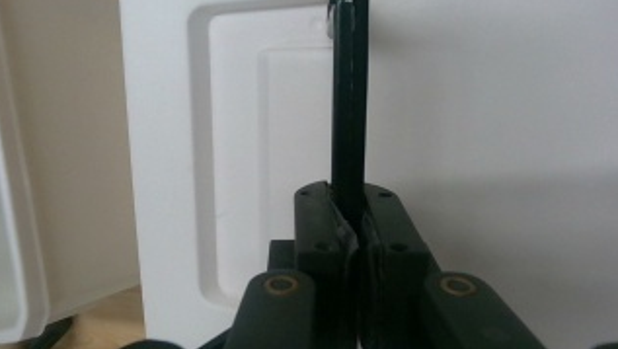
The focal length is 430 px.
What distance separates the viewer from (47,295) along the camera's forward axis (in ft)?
0.74

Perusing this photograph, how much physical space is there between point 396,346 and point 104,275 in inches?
9.16

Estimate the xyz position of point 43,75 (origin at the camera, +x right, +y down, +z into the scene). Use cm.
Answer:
(-15.6, -5.8, 24.9)

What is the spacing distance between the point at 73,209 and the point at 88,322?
0.21 meters

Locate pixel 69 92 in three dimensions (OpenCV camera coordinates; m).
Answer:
(-0.148, -0.050, 0.261)

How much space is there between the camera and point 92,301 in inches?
9.98

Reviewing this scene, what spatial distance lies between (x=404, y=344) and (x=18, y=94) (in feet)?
0.81

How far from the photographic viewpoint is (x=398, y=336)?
0.08m

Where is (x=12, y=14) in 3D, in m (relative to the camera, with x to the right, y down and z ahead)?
(-0.167, -0.090, 0.240)

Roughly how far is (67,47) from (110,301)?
0.762 feet

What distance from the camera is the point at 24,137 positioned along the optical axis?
9.02 inches

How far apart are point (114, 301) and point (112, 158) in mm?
170

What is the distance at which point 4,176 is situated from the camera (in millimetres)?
215

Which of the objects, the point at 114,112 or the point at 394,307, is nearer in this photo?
the point at 394,307

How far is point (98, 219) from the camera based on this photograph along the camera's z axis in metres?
0.26

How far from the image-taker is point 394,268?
7.5 cm

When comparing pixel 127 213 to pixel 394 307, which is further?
pixel 127 213

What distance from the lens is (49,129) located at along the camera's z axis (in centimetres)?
24.4

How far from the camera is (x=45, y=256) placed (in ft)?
0.74

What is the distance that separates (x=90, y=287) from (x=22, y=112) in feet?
0.35
